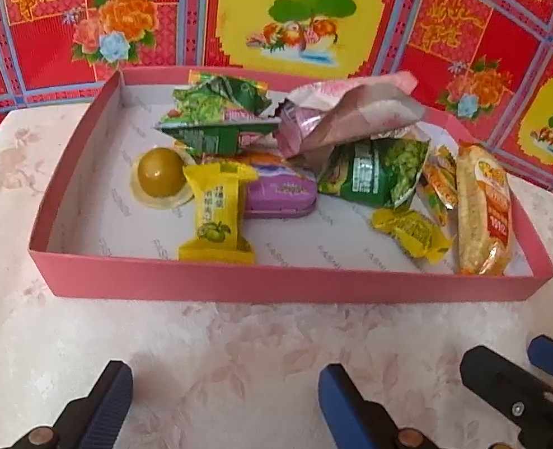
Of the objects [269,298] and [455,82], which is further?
[455,82]

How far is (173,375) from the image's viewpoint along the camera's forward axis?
11.6 centimetres

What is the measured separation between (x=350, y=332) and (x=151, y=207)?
115 mm

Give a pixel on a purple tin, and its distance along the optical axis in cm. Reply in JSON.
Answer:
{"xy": [280, 190], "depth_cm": 17.0}

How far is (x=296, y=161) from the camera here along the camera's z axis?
0.616 feet

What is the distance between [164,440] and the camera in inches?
3.89

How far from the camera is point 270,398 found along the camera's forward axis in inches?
4.66

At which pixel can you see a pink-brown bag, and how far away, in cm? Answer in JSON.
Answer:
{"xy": [344, 118], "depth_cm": 17.2}

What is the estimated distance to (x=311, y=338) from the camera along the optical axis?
139 mm

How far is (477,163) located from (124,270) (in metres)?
0.21

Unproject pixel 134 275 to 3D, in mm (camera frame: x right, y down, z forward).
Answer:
(-53, 18, 118)

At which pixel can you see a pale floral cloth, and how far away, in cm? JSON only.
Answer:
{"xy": [238, 344], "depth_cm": 13.1}

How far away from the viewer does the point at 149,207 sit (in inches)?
6.58

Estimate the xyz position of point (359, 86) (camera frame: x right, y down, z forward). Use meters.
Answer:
(0.046, -0.075, 0.171)

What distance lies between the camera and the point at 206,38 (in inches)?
8.49

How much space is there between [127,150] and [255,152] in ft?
0.26

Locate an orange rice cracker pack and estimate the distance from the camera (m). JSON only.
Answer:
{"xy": [484, 210], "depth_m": 0.176}

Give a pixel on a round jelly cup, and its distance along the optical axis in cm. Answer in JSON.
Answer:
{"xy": [160, 174], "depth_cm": 16.6}

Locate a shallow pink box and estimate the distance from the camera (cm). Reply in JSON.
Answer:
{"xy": [294, 280], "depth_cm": 13.1}

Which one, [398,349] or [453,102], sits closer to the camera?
[398,349]

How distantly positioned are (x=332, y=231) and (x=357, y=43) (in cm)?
15.2

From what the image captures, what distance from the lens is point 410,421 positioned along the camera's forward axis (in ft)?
0.40

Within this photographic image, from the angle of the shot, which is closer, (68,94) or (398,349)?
(398,349)
